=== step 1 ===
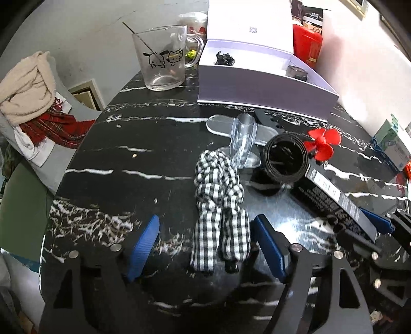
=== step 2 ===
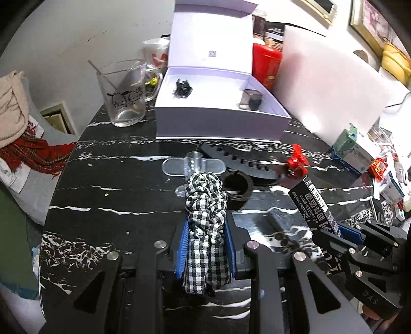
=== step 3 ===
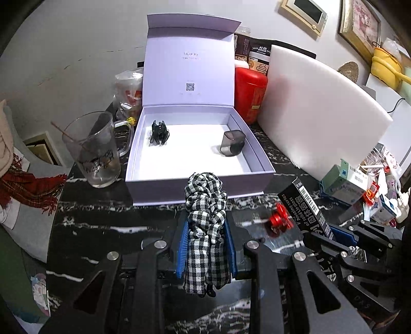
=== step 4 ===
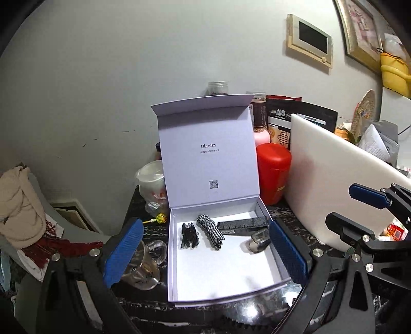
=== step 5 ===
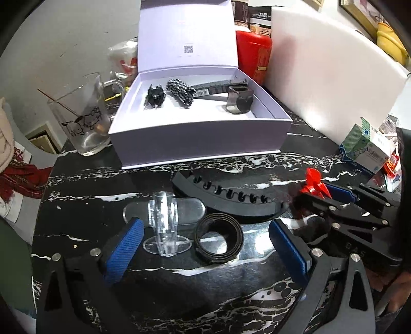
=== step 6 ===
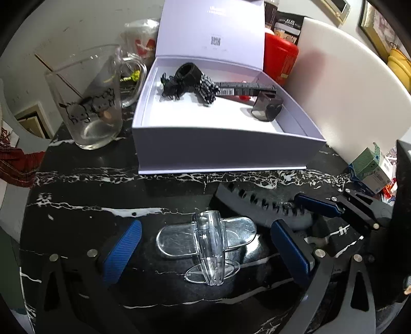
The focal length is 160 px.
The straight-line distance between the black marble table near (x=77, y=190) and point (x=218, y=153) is 6.1 inches.
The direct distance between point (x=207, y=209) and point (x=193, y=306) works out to 3.6 inches.
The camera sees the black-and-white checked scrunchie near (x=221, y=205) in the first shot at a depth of 4.4 inches.
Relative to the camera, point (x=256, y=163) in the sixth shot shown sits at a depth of 6.9 inches.
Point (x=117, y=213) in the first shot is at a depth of 4.9 inches.
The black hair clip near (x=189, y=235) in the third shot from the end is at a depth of 13.3 inches.
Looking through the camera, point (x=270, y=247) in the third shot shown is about 8.2 inches away.
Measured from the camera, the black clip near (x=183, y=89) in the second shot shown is 12.5 inches away.
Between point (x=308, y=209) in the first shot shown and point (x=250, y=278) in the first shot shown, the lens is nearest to point (x=250, y=278) in the first shot shown.
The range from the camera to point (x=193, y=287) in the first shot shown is 3.7 inches.
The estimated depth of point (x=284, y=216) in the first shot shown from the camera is 4.9 inches.
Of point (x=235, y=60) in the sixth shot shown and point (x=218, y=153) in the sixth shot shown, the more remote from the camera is point (x=235, y=60) in the sixth shot shown.
